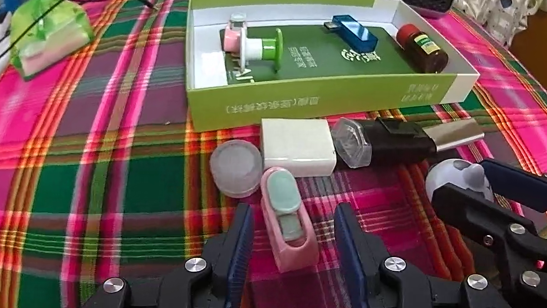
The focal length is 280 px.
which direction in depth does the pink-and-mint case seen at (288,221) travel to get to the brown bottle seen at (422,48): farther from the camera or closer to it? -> Farther
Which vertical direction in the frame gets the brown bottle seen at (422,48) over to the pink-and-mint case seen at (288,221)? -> Down
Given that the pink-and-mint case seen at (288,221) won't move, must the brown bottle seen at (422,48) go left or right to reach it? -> Left
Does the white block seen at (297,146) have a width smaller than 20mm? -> Nope
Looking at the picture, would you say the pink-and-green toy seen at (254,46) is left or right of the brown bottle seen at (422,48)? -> Left
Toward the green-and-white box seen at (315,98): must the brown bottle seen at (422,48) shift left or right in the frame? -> Left
